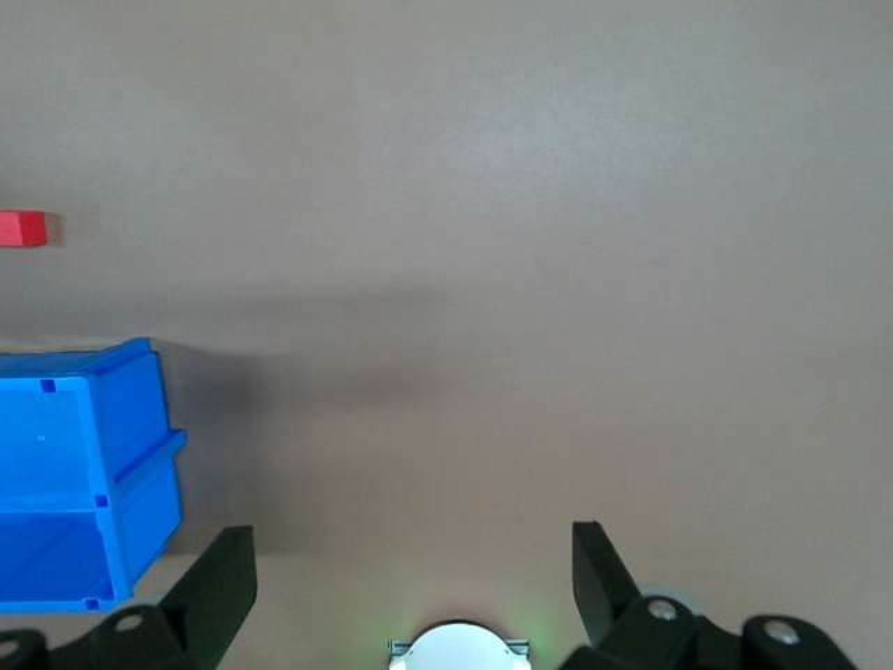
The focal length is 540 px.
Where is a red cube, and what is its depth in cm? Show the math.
Position in the image: (23, 229)
Opposite edges: (23, 211), (23, 246)
Size in pixels = 246 - 211 = 35 px
Real size ~ 3.6 cm
Depth = focal length * real size / size in pixels = 540 * 3.6 / 35 = 55.5 cm
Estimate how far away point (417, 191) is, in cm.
57.6
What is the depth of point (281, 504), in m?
0.670
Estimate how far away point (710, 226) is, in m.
0.576
